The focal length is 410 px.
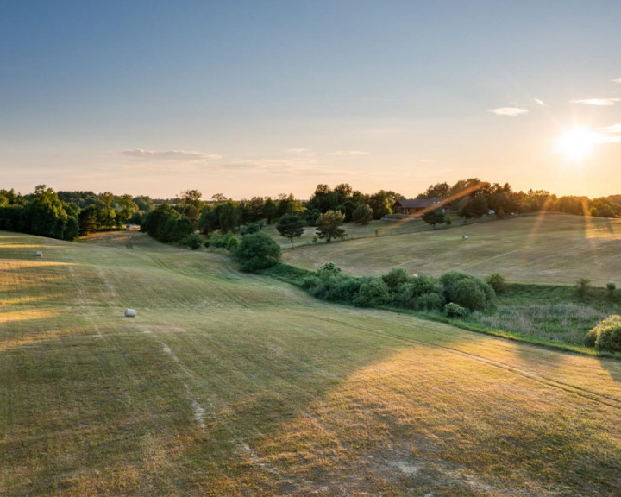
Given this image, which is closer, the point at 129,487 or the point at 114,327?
the point at 129,487

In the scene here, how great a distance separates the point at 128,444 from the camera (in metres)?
8.96

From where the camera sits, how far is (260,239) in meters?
60.4

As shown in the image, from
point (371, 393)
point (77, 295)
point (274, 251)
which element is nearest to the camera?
point (371, 393)

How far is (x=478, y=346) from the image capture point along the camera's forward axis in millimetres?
20781

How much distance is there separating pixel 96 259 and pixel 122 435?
5081 cm

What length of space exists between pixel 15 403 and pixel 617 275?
156ft

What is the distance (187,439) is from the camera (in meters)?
9.25

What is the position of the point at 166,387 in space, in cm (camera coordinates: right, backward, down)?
(-412, -1182, 400)

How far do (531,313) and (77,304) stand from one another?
33353 millimetres

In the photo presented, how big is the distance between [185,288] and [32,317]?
1827cm

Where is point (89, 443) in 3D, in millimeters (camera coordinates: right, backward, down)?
(-4781, -8906, 4203)

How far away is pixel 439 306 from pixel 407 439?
2606cm

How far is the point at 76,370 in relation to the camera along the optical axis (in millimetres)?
12359

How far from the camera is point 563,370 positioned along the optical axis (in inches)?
656

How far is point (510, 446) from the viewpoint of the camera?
9680 mm

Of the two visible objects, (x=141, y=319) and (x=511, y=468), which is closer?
(x=511, y=468)

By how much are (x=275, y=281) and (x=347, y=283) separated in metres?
13.6

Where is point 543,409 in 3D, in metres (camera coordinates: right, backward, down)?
(6.64, -11.73, 4.58)

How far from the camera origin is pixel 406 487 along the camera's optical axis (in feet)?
26.5

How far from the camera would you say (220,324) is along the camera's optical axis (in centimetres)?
2155

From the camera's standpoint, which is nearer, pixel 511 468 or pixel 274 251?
pixel 511 468

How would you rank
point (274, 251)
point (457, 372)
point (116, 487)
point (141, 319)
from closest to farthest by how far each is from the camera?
point (116, 487)
point (457, 372)
point (141, 319)
point (274, 251)
